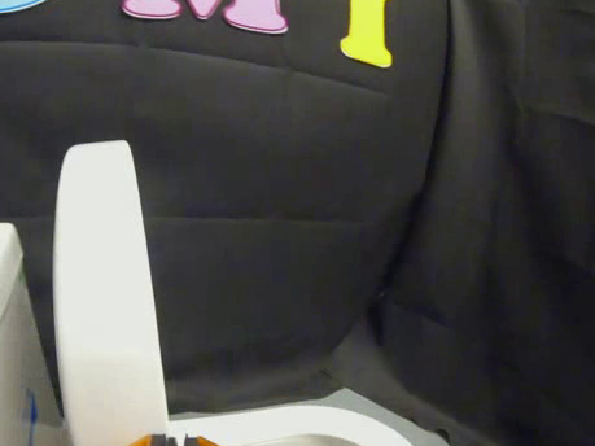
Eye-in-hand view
From this vantage point, how far off is the surface at (291,384)? Use metres. No need to be exact. Just the number. Answer: 1.18
What's the as-the-crow-flies distance from the surface at (433,362) to the surface at (130,51)? Use metres. No need to be exact. Just the number. Answer: 1.21
Looking at this photo, is the surface at (130,51) or the surface at (319,191) farther from where the picture was taken? Answer: surface at (319,191)
What depth does the camera see the surface at (472,64) at? Use metres. No need to be exact. Just the number. Answer: 1.10
